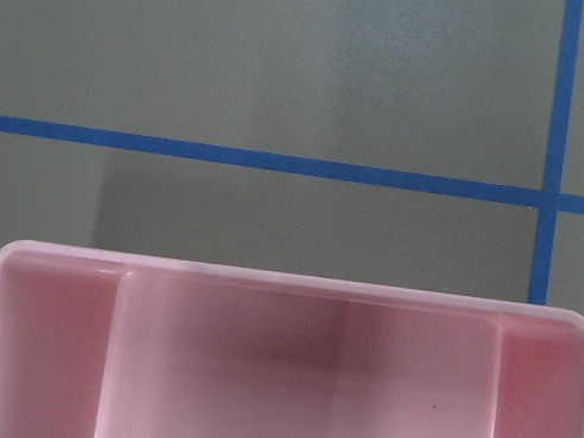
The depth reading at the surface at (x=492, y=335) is 0.300 m.
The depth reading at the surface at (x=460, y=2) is 0.325 m.
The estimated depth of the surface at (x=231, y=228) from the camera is 0.329 m.
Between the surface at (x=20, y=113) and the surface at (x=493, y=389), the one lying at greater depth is the surface at (x=20, y=113).
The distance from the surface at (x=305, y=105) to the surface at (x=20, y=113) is 0.179 m.
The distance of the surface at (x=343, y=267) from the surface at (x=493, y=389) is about 0.106 m.
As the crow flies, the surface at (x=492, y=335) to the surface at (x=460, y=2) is 0.195 m.
